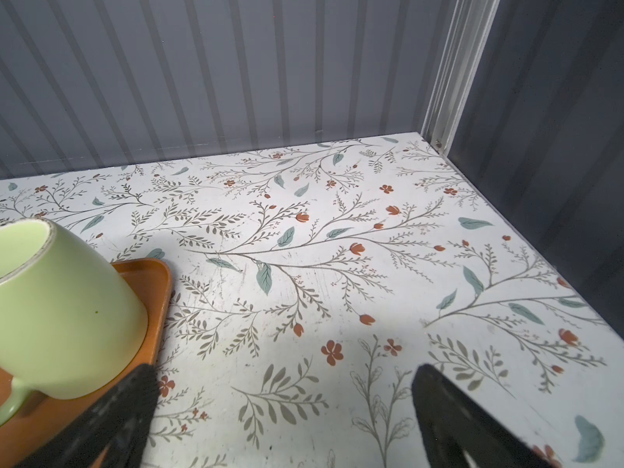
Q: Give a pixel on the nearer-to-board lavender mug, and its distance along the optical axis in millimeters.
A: nearer-to-board lavender mug not found
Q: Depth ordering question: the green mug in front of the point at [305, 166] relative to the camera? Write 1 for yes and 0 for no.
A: 1
